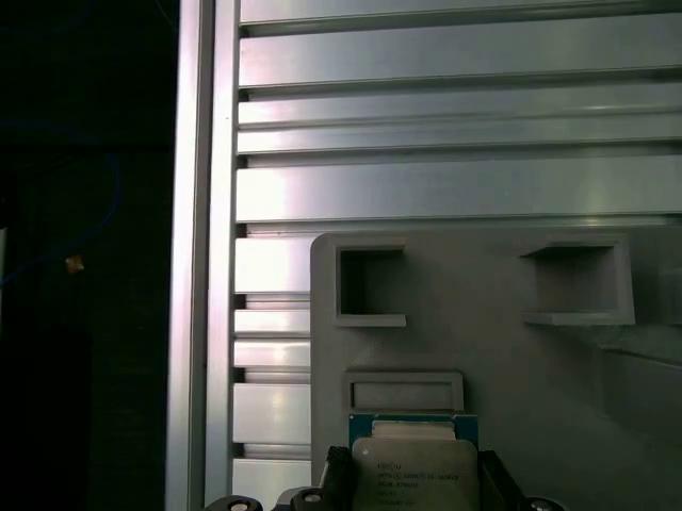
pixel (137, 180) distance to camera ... 126.1 cm
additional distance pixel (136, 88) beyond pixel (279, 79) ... 103.9 cm
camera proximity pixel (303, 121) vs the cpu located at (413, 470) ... the cpu located at (413, 470)
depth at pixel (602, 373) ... 22.0 cm
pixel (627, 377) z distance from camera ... 21.9 cm
